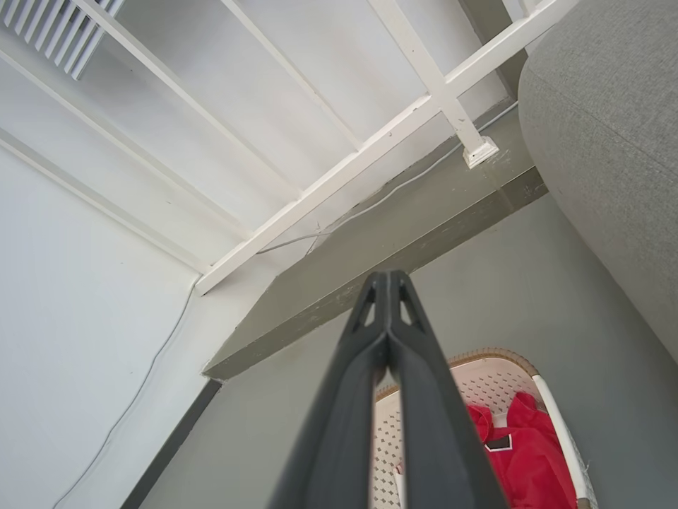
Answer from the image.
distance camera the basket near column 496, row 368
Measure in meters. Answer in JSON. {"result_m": 0.390}
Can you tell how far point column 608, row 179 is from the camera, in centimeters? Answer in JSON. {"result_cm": 23.3}
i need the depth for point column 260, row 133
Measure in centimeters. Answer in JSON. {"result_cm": 99.2}
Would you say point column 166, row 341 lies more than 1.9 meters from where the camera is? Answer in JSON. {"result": false}
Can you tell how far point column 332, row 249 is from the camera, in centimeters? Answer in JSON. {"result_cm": 98.7}
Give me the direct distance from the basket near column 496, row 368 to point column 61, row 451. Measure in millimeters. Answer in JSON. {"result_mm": 1123}
